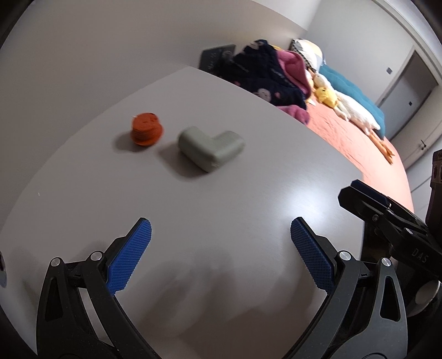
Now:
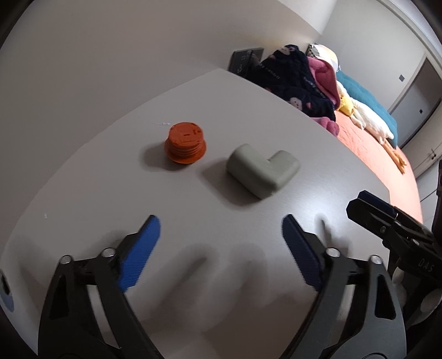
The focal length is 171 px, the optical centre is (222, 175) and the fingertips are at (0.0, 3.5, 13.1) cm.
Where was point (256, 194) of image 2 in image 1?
[203, 168]
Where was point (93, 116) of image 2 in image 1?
[77, 113]
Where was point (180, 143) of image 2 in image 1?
[139, 128]
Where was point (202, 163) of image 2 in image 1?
[160, 145]
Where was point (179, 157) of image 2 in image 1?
[141, 140]
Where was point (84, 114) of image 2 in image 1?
[69, 112]
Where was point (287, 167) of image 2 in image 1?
[229, 143]
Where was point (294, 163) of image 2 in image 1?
[237, 140]
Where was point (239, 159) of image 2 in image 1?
[184, 138]
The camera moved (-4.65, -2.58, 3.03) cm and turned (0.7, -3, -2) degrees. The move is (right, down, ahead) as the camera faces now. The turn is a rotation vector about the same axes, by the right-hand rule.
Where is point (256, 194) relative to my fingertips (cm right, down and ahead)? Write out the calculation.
In image 1: (203, 168)
Lens distortion: small
Without the rotation = (203, 168) rotated by (-0.7, 3, 2) degrees = (212, 170)
Disparity in x = 212 − 256 = -44 px
Pixels from centre = 212 − 222 = -10 px
Depth = (focal length × move right − pixels from centre × move ahead) ÷ disparity = (171 × (-4.65) − (-10) × 3.03) ÷ (-44) = (-795.15 − (-30.3)) ÷ (-44) = -764.85 ÷ (-44) = 17.4 cm
Right of the camera ≈ 3.6 cm
Down from the camera ≈ 2.0 cm
From the fingertips = (right, down, depth) − fingertips = (3.6, 2.0, 17.4) − (0.0, 3.5, 13.1) = (3.6, -1.5, 4.3) cm
Is that point where the fingertips would close? no
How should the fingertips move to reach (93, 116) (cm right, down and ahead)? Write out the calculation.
In image 1: (77, 113)
Lens distortion: too large to triangulate
Depth ≈ 15.3 cm
Right of the camera ≈ -15.6 cm
Down from the camera ≈ -7.2 cm
From the fingertips = (right, down, depth) − fingertips = (-15.6, -7.2, 15.3) − (0.0, 3.5, 13.1) = (-15.6, -10.7, 2.2) cm
Is that point where the fingertips would close? no
